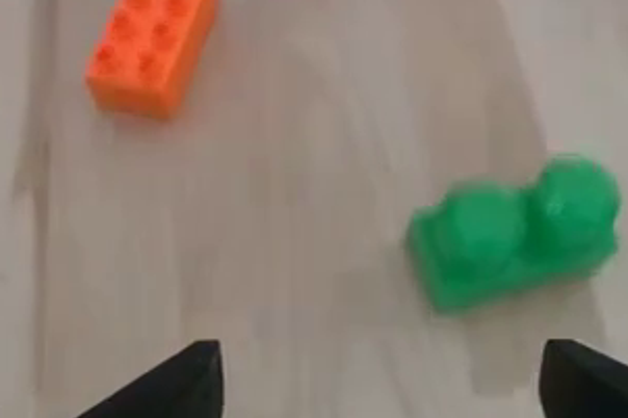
**Which way do you tap the orange block @ (x=144, y=57), right or left in this view, to close the gap between it and the green block @ (x=506, y=240)?**
Right

**If a line-scan sensor read this frame column by column starting from the right edge, which would it capture first, the green block @ (x=506, y=240) or the orange block @ (x=144, y=57)?**
The green block

